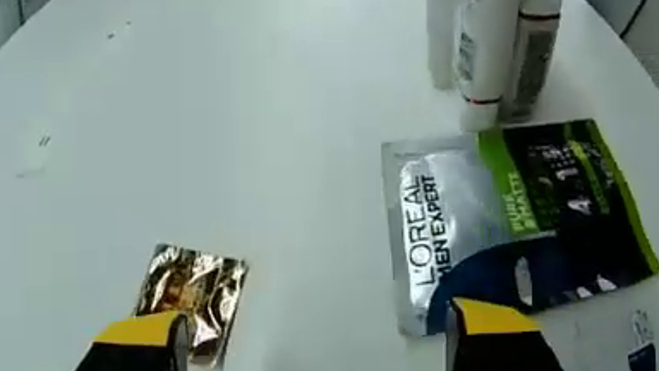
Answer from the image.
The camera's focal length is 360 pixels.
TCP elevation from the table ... 0.049 m
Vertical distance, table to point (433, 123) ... 0.000 m
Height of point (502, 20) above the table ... 0.085 m
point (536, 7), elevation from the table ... 0.086 m
